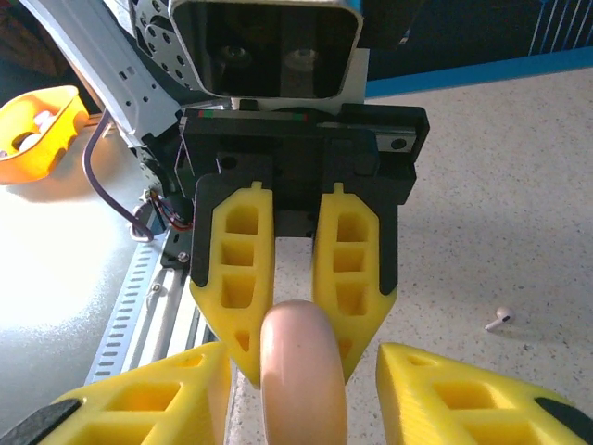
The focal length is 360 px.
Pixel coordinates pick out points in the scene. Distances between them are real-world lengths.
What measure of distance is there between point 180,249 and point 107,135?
413 mm

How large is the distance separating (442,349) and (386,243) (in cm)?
27.7

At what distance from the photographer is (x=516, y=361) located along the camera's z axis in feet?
1.076

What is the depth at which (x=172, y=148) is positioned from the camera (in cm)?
40.7

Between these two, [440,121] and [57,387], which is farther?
[440,121]

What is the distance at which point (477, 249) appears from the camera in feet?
1.344

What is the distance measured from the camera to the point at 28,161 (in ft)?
2.069

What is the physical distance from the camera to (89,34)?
324mm

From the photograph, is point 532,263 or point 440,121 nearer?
point 532,263

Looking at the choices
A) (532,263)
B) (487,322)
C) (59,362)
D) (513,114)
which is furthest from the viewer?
(513,114)

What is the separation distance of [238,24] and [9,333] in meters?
0.546

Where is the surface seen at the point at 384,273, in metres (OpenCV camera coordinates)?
(0.028, 0.015, 0.116)

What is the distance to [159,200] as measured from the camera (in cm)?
47.3

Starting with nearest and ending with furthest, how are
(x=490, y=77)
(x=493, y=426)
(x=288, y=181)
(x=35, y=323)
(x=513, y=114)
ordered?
(x=493, y=426), (x=288, y=181), (x=35, y=323), (x=513, y=114), (x=490, y=77)

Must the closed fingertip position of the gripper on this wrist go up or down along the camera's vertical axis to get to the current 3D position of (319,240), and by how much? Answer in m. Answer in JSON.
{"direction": "up", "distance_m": 0.030}

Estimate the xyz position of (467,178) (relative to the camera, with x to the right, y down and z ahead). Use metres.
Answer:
(0.227, -0.064, 0.483)

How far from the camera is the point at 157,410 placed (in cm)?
7.2

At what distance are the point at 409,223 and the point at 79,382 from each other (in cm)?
42.1

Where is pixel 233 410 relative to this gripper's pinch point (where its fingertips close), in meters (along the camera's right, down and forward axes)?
(-0.063, 0.142, 0.252)

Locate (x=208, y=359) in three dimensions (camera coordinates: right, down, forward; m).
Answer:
(-0.019, 0.029, 0.079)

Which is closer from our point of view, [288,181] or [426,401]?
[426,401]

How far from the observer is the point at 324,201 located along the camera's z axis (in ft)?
0.400

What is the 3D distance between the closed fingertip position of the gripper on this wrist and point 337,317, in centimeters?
2.3

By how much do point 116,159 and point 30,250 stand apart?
0.216m

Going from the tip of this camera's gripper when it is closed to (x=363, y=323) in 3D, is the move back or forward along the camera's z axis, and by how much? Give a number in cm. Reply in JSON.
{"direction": "forward", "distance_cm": 1.9}

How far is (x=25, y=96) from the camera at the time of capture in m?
0.765

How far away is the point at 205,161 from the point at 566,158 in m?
0.519
